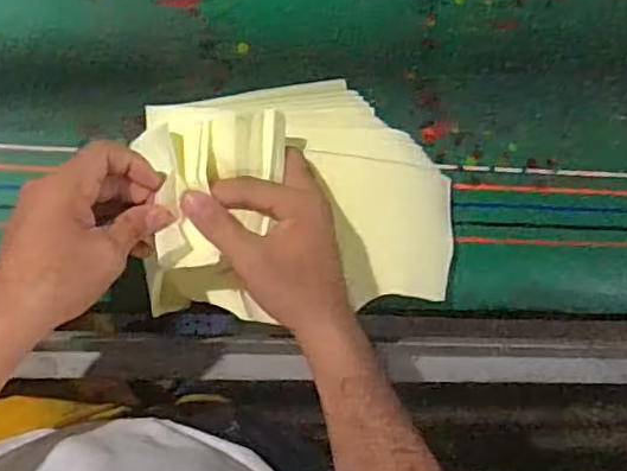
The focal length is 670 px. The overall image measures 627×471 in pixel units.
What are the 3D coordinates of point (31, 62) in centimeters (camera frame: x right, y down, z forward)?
(-23.0, -14.2, 52.5)

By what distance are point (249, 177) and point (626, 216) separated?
1.139 ft

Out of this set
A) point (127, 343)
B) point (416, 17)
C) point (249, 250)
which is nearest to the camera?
point (249, 250)

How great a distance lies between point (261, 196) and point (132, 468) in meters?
0.19

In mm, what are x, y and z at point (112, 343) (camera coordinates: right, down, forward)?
(-236, 126, 760)

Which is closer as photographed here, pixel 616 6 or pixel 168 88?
pixel 168 88

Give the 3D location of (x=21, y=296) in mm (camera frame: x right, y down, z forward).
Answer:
(-171, 36, 376)

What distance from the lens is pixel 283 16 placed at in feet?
1.86

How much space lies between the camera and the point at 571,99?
0.62 metres

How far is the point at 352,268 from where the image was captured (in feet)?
1.77

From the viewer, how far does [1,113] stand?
51.7 centimetres

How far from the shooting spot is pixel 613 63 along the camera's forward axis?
2.089 ft

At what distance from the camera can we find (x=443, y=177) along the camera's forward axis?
584 mm

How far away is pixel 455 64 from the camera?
0.59 m

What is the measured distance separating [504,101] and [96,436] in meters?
0.42

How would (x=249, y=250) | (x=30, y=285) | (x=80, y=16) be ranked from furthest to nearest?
(x=80, y=16) → (x=249, y=250) → (x=30, y=285)

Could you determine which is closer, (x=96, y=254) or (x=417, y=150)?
(x=96, y=254)

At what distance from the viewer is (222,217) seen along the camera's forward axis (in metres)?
0.45

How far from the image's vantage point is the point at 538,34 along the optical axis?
1.993 feet

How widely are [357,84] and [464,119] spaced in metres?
0.10

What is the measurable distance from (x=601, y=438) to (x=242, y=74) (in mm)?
949

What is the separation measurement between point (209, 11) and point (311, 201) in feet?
0.68

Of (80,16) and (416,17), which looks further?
(416,17)
